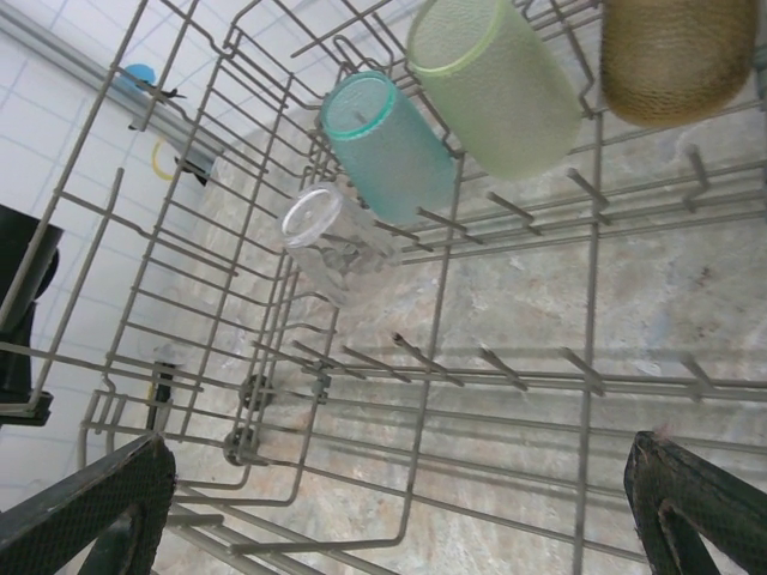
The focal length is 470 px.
1. What's the sideways correction so the jaws line up with the pale green tumbler located at (494, 83) in cm? Return JSON. Count right as positive.
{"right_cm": 5.3}
2. Is the dish rack located at (444, 425) positioned to the left or right of the gripper in this frame? Return JSON.
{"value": "right"}
3. In the left-right direction, how far is the teal tumbler located at (400, 168) from the fingers in cm? Return JSON. Positive means right.
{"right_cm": 0.4}
4. If we only count the gripper's forward direction, how far is the teal tumbler located at (400, 168) from the fingertips in cm? Return JSON.
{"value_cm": 26.0}
5. Along the approach direction, how far must the gripper still advance to reach the pale green tumbler located at (494, 83) in cm? Return JSON.
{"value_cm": 20.9}
6. Along the approach axis only, how far from the fingertips to the dish rack located at (444, 425) in cm? Return JSON.
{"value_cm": 19.3}
